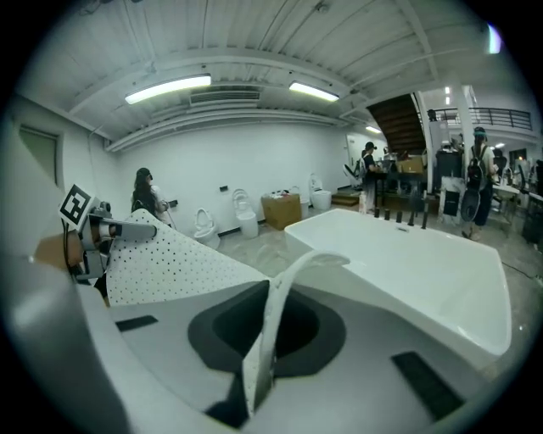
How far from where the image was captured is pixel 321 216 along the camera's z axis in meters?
1.294

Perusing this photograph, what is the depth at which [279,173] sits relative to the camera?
3.249m

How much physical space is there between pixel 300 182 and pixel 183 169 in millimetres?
2986

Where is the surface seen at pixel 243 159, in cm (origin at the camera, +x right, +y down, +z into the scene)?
(-72.9, -135.3, 281.2)

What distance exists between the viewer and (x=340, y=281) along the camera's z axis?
0.592 meters

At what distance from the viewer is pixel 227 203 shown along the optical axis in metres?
2.865

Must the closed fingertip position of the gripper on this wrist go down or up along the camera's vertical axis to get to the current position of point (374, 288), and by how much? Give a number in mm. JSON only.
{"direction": "down", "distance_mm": 238}

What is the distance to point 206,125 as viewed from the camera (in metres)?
2.211

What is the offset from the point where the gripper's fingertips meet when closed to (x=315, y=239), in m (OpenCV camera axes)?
(0.408, 0.165, 1.098)

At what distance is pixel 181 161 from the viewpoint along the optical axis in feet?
7.458

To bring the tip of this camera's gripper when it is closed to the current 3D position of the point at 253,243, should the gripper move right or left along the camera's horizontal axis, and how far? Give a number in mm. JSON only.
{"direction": "left", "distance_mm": 375}

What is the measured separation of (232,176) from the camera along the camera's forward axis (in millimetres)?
2789

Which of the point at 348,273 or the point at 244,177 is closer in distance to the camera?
the point at 348,273

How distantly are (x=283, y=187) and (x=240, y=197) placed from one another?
124.2 centimetres

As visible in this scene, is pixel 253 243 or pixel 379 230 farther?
pixel 253 243

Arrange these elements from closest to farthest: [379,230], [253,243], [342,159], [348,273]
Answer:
[348,273] < [379,230] < [253,243] < [342,159]

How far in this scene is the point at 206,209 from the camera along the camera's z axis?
105.91 inches

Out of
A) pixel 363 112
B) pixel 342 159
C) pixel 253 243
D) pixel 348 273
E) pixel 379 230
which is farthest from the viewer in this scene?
pixel 342 159

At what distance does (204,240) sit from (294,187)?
241.2 cm

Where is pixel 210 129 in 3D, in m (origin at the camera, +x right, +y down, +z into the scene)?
(-1.422, -1.981, 2.369)

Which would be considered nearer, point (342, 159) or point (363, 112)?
point (363, 112)

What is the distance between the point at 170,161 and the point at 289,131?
3.063 m

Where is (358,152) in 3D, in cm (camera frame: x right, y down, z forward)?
(354.9, -274.2, 446.6)

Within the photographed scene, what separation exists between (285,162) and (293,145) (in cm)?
58.5

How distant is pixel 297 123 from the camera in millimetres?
3176

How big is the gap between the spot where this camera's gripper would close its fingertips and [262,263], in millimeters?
1671

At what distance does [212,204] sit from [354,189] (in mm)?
4514
